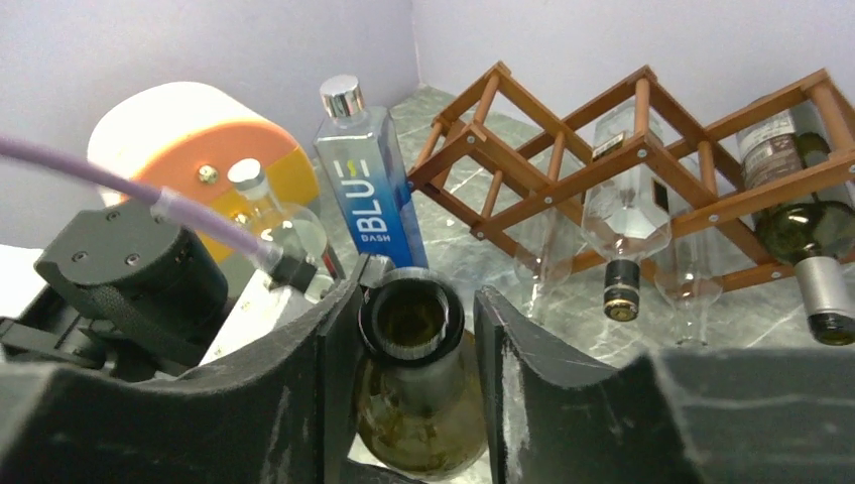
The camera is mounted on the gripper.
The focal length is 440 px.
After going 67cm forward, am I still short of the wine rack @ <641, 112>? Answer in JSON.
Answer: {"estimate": false}
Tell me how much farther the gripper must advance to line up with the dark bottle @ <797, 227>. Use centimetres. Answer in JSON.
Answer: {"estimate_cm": 17.4}
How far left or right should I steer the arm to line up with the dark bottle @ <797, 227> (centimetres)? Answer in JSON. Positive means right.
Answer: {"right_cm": 32.5}
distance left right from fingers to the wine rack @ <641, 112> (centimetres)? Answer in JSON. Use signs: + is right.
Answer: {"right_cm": 19.9}
